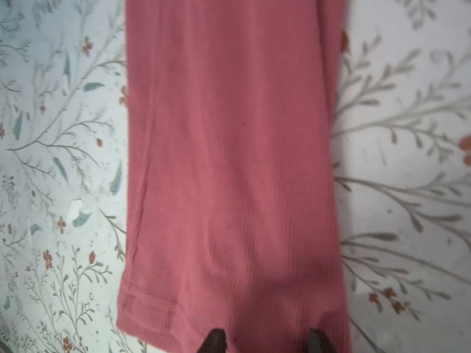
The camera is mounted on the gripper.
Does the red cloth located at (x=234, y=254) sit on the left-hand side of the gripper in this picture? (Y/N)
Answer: Y
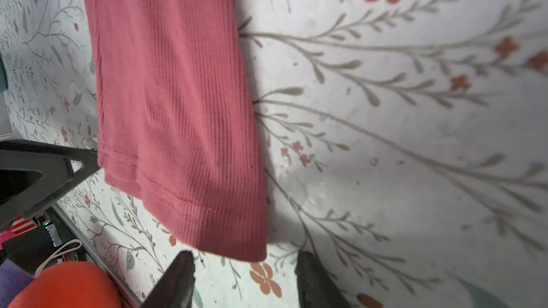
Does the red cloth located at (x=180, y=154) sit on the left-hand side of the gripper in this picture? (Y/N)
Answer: Y
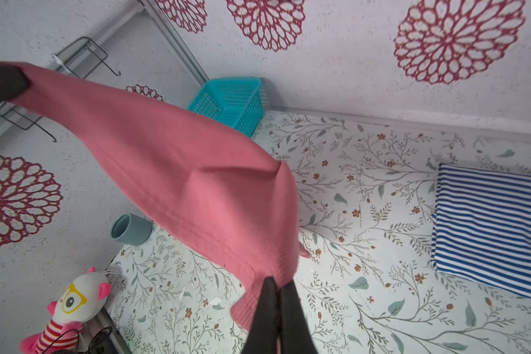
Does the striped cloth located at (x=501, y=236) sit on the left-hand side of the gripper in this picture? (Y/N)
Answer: N
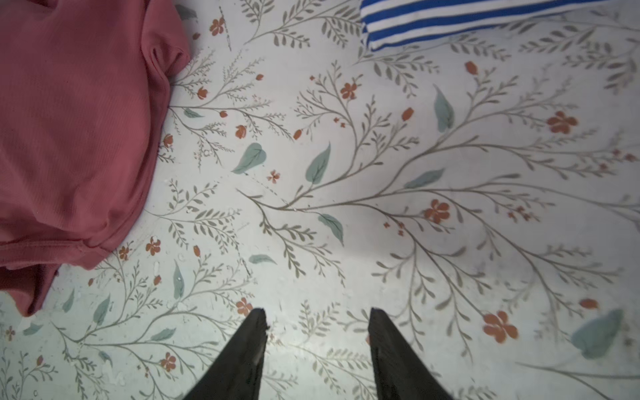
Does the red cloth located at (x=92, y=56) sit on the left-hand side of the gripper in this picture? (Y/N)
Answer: Y
